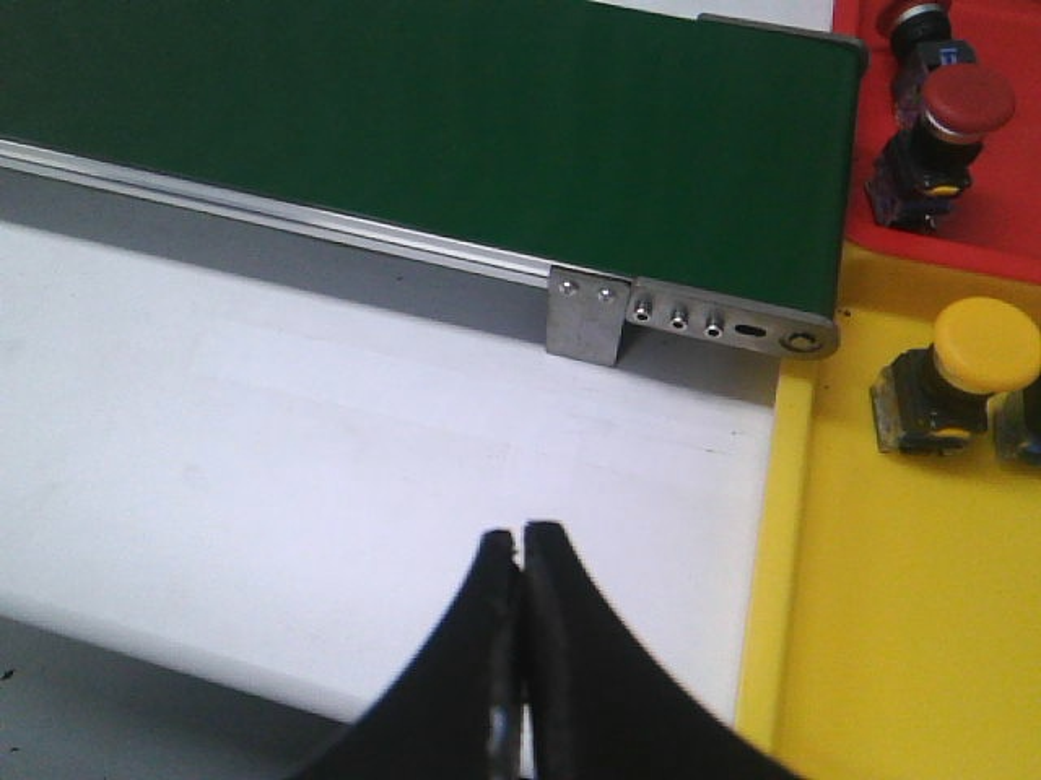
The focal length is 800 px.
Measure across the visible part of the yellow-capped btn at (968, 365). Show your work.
Real size ≈ 8.0 cm
Opposite edges: (883, 451), (1022, 312)
Apparent size = √((1022 - 883)² + (451 - 312)²) = 197 px
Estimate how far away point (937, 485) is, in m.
0.343
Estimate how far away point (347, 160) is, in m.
0.342
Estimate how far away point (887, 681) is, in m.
0.308
